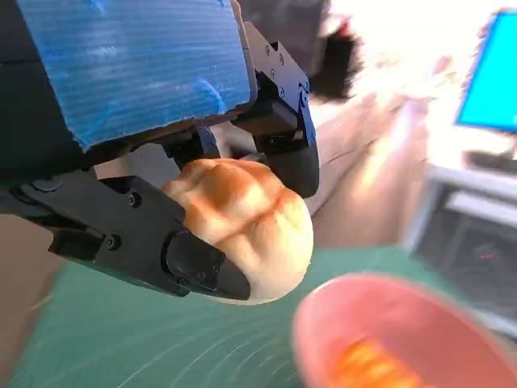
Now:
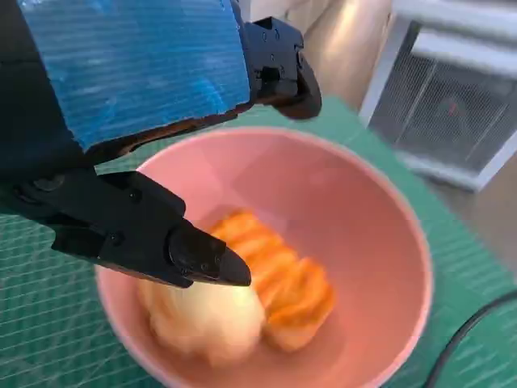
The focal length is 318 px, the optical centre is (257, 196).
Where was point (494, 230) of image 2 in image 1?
out of view
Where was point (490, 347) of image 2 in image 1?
out of view
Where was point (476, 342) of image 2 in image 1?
out of view
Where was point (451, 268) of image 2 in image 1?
out of view
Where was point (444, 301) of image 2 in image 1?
out of view
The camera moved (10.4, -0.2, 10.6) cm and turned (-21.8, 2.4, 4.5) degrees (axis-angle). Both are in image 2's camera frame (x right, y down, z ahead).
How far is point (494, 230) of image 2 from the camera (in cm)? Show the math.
Same point in image 1: out of view, so can't triangulate
Depth by eye: about 106.1 cm
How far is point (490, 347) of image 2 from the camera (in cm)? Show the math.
Same point in image 1: out of view, so can't triangulate
Depth by eye: about 25.3 cm
